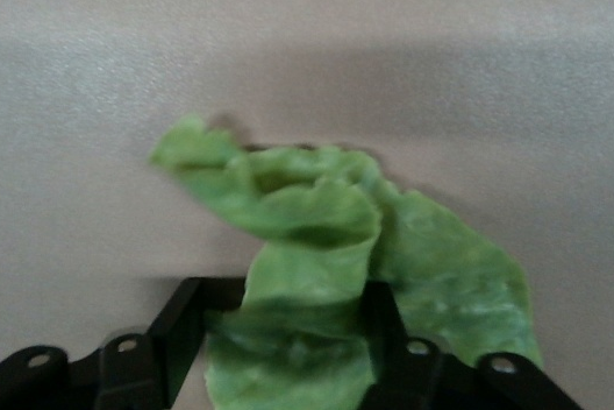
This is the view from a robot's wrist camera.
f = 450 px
Prompt: Tell me the sideways distance I'd have to cover to line up with the leaf @ (322, 247). Tell me briefly.
Response: Measured sideways from the fingers, the position of the leaf @ (322, 247) is 13 mm right.

